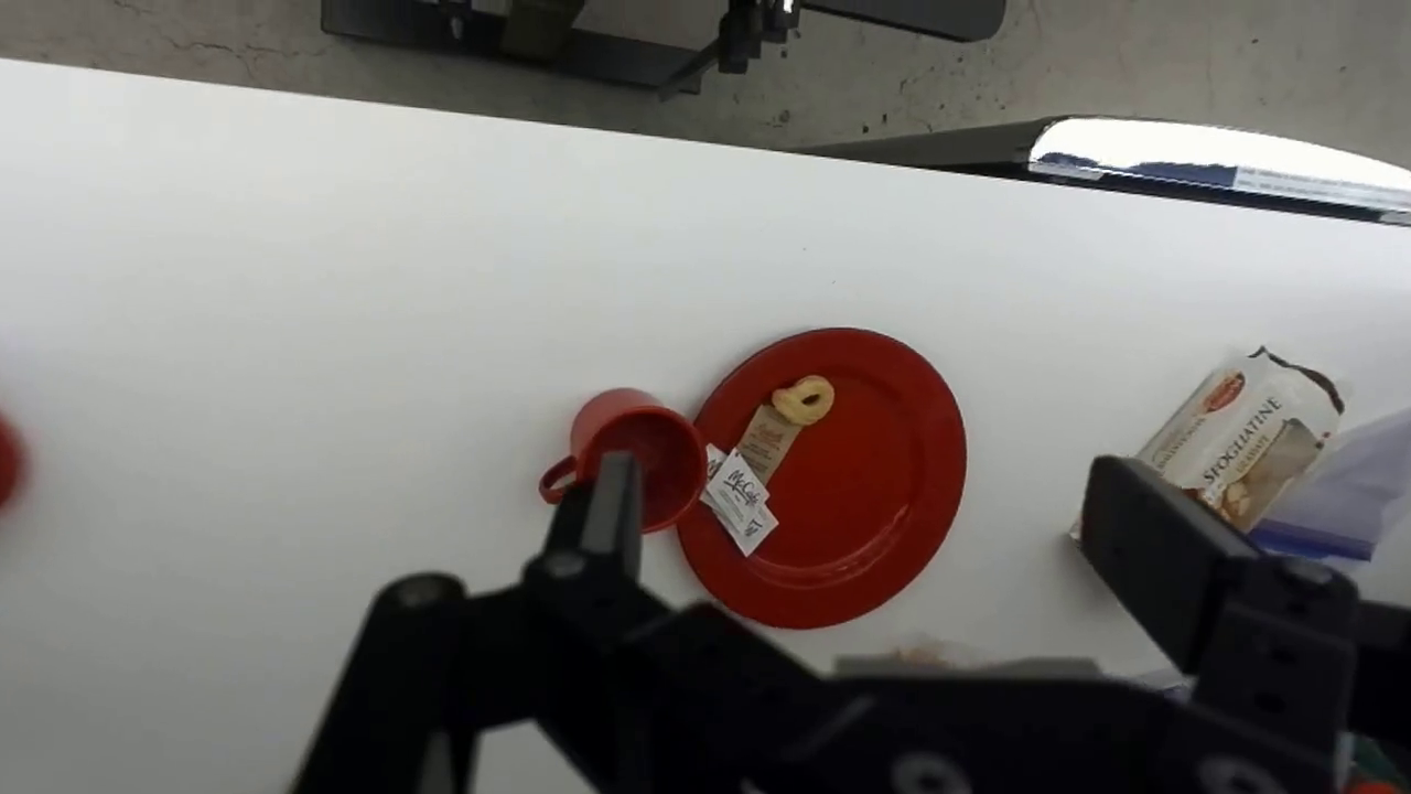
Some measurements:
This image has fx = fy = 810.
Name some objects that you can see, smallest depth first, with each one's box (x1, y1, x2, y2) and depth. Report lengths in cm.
white sugar packet: [700, 444, 778, 556]; 64.1 cm
sfogliatine pastry package: [1137, 347, 1344, 533]; 68.2 cm
red plate: [678, 329, 967, 629]; 69.1 cm
clear plastic bag: [1250, 409, 1411, 561]; 79.3 cm

